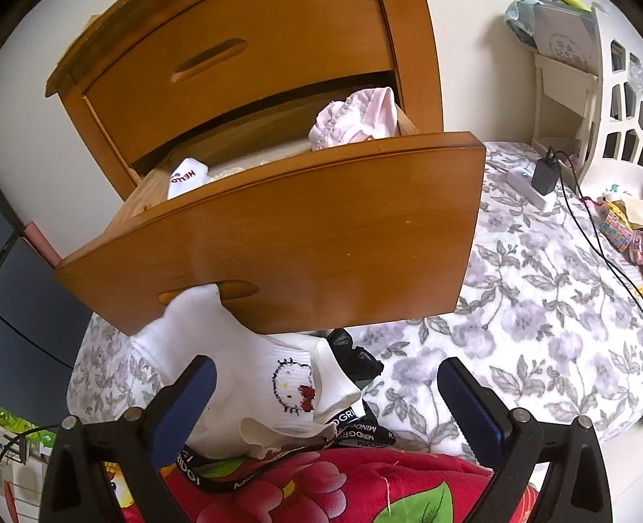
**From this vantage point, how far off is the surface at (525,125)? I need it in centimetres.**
It's 52.8 centimetres away.

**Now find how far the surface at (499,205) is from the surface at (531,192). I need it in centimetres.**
8.5 centimetres or so.

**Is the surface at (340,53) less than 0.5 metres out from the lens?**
yes

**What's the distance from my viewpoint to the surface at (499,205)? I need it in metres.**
Estimated at 0.419 metres.

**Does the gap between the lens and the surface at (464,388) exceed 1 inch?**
yes

